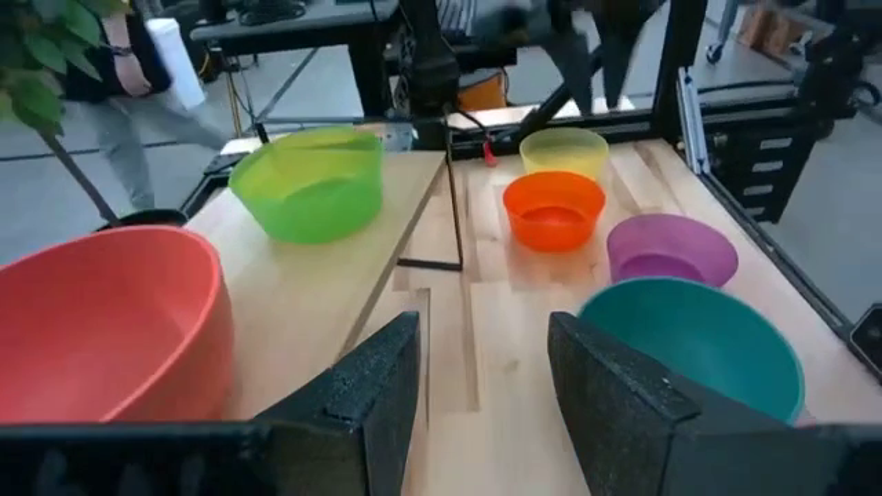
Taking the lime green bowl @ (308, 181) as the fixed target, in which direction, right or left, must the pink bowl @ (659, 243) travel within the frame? left
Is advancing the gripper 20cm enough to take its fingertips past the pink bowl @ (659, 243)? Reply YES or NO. NO
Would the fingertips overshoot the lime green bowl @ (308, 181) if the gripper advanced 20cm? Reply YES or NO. NO
